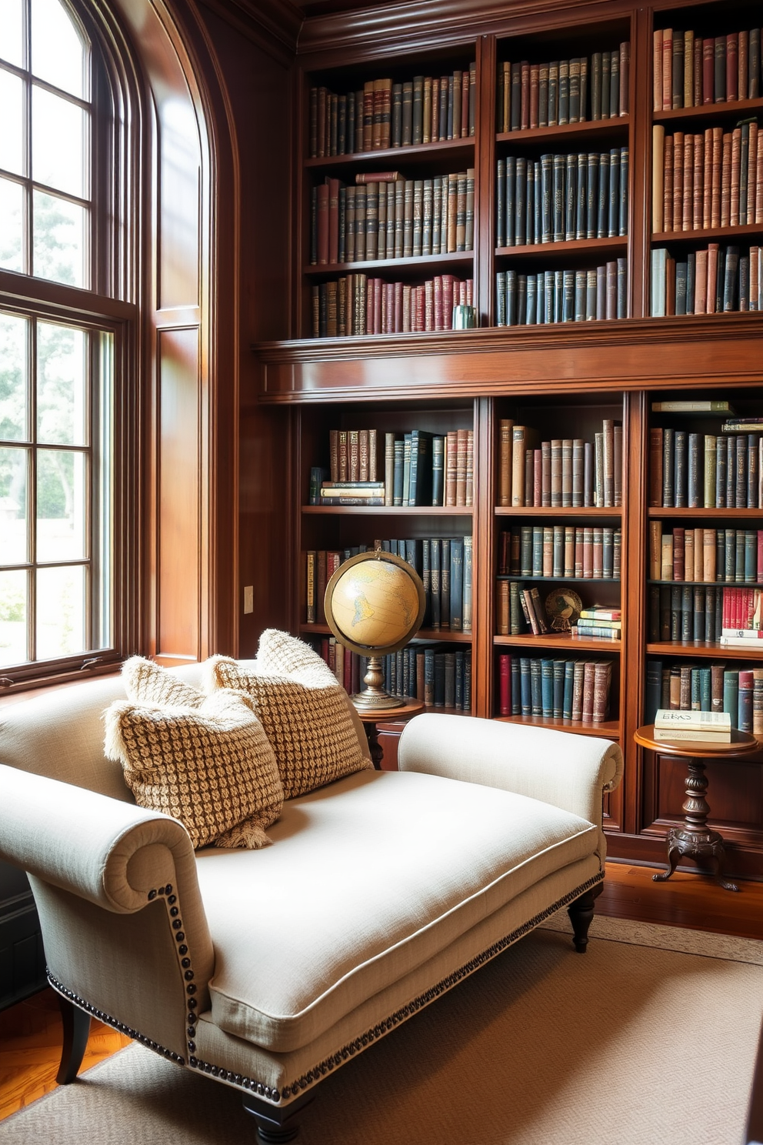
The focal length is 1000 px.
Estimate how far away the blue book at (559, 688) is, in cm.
375.6
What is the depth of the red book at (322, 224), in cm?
406.6
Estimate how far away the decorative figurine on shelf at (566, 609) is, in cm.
393.2
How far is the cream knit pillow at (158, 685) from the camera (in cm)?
248.6
